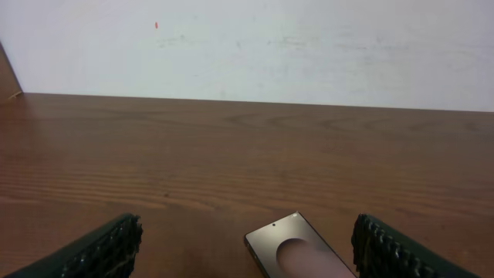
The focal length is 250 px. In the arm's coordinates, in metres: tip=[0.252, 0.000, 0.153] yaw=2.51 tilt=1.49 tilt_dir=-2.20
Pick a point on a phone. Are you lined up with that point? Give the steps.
Phone: at (292, 254)
Where the gripper would land if lowered straight down: below the image
Offset right in the image: about 0.052 m
Offset up in the image: about 0.101 m
Image right, in the arm's axes = (cos(yaw), sin(yaw)) = (cos(2.51), sin(2.51)) = (-0.807, 0.590)
Image up, in the arm's axes = (-sin(yaw), cos(yaw)) = (-0.590, -0.807)
Move = offset right * image right + offset up * image up = 0.052 * (-0.807, 0.590) + 0.101 * (-0.590, -0.807) = (-0.102, -0.051) m
Target = tip + move = (0.252, 0.000) + (-0.102, -0.051) = (0.150, -0.051) m
Distance to move = sqrt((-0.102)^2 + (-0.051)^2) = 0.114 m
Lined up (within 0.02 m)? 0.114 >= 0.02, so no
